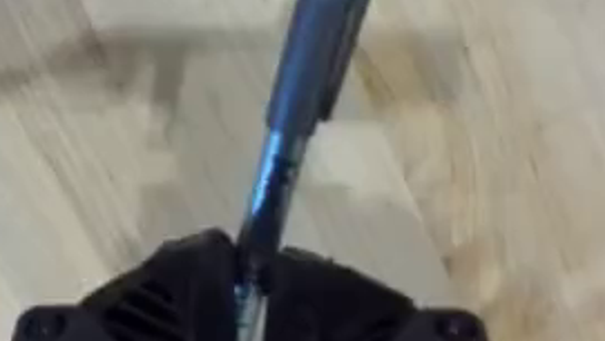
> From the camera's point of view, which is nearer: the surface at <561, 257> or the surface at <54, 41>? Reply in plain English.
The surface at <54, 41> is closest.
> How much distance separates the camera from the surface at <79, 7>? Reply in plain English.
Looks like 12.9 in.
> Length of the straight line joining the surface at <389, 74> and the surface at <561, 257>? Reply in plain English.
Around 4.8 in, point to point.
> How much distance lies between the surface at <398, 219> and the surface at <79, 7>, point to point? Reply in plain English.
It comes to 6.6 in.
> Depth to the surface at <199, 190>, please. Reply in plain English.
That's 13.9 in.
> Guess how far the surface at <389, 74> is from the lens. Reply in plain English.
14.1 in, roughly.
